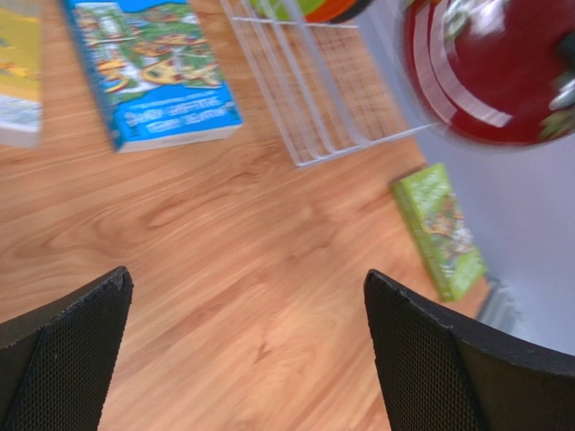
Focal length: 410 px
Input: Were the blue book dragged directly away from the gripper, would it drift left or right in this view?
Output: left
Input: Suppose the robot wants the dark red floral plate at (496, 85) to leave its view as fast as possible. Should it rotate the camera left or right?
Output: left
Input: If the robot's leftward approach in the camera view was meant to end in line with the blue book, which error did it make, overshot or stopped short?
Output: stopped short
